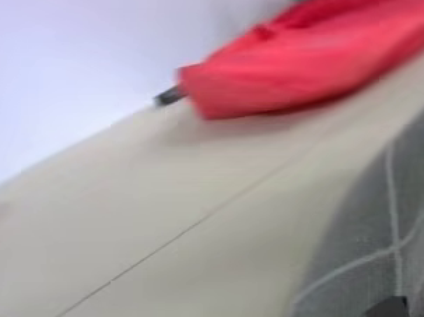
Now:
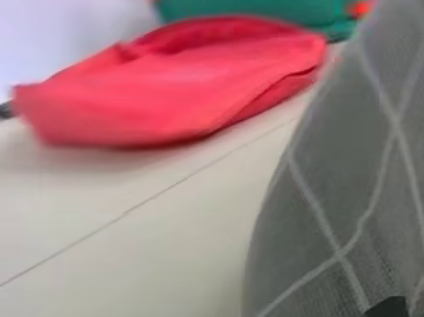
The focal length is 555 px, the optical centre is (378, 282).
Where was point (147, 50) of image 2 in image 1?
[283, 27]
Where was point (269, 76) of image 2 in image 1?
[402, 31]
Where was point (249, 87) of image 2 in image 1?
[384, 44]
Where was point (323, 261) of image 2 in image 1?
moved
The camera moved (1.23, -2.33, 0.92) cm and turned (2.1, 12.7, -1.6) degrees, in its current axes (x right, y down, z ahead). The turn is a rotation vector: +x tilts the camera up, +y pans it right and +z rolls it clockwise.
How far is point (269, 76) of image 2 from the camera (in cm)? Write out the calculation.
Same point in image 1: (402, 31)
Lens distortion: small
Corrected for the turn = (402, 31) rotated by (-2.1, -12.7, 1.6) degrees = (285, 51)
Parallax in y = 51 - 76 = -25 px
Pixels from centre = 51 - 282 = -231 px
Depth = (focal length * move down - pixels from centre * move ahead) / parallax = (555 * (-2.33) - (-231) * 0.92) / (-25) = (-1293.15 - (-212.52)) / (-25) = -1080.63 / (-25) = 43.2 cm
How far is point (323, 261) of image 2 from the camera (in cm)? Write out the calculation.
Same point in image 1: it moved, so can't triangulate
Depth by eye ≈ 12.9 cm
